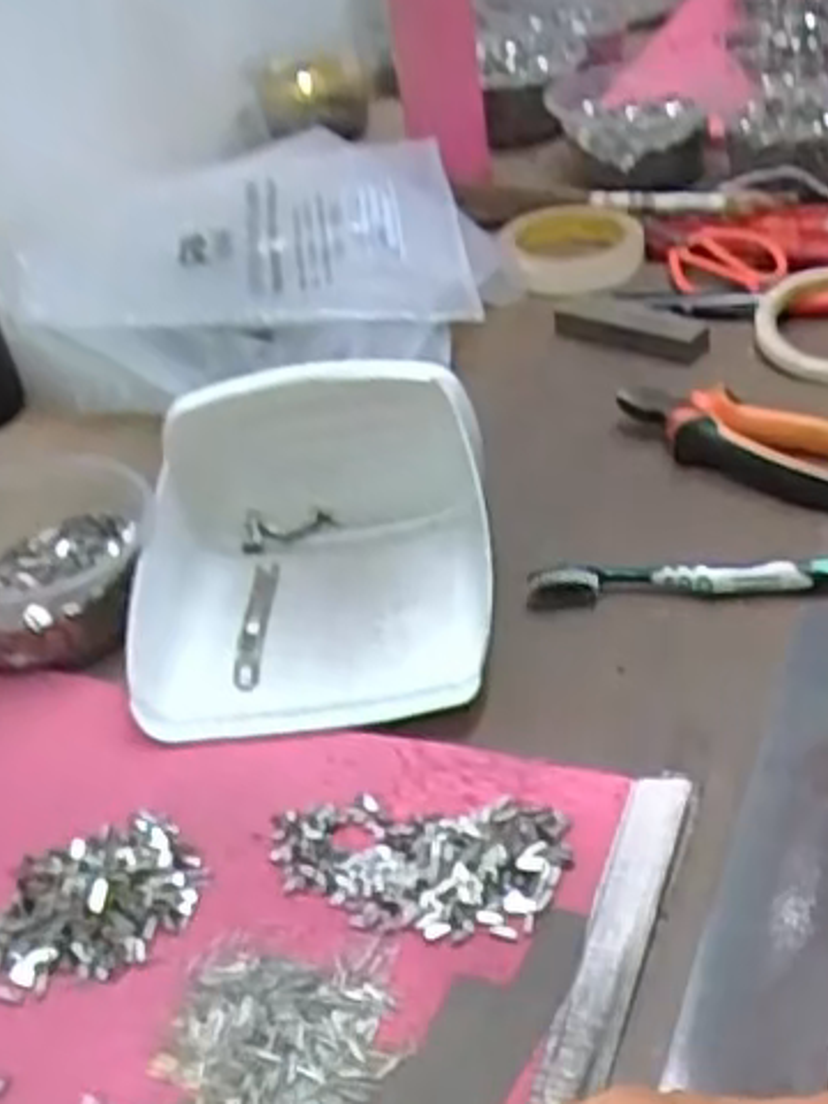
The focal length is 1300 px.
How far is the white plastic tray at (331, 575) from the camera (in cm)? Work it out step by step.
Edges: (309, 363), (309, 732)
Real size ~ 16.0 cm
Size in pixels = 732 - 363 = 369 px
Distance from the camera = focal length * real size / size in pixels = 1300 * 16.0 / 369 = 56.4 cm
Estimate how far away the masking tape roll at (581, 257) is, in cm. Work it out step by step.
Edges: (505, 253), (645, 241)
Real size ~ 9.5 cm
Size in pixels = sqrt((645 - 505)**2 + (253 - 241)**2) = 141 px
Distance from the camera = focal length * real size / size in pixels = 1300 * 9.5 / 141 = 87.6 cm
